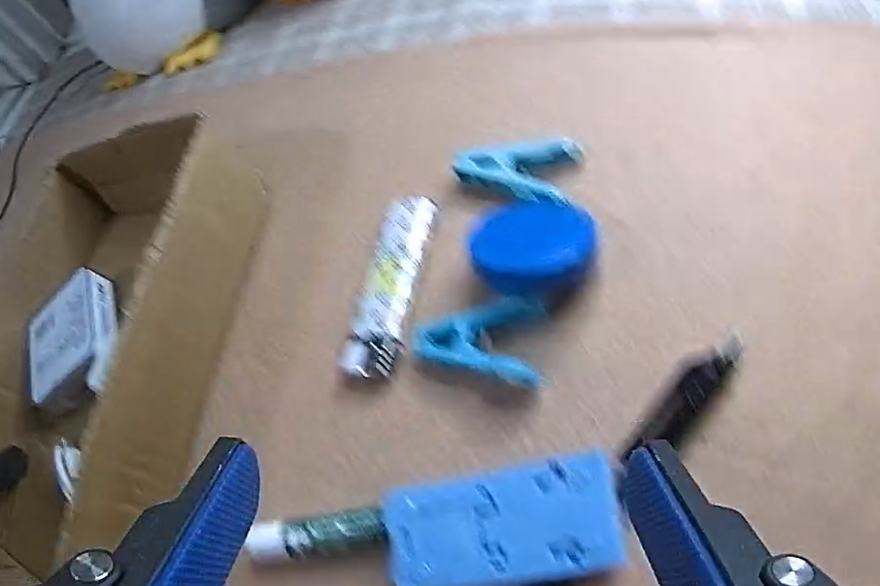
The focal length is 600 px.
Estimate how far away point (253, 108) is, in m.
0.37
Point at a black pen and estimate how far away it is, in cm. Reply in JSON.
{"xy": [681, 390], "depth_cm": 18.6}
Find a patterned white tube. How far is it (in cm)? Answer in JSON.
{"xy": [391, 283], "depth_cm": 24.7}
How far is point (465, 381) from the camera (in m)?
0.23
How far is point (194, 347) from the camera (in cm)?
25.5
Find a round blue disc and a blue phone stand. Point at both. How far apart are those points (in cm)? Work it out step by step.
Round blue disc: at (534, 247), depth ~ 21.4 cm
Blue phone stand: at (505, 536), depth ~ 17.6 cm
Difference in the image plane ~ 9.3 cm
Depth difference = 21.4 - 17.6 = 3.8 cm
Total distance = sqrt(difference in the image plane**2 + depth difference**2) = sqrt(9.3**2 + 3.8**2) = 10.0 cm
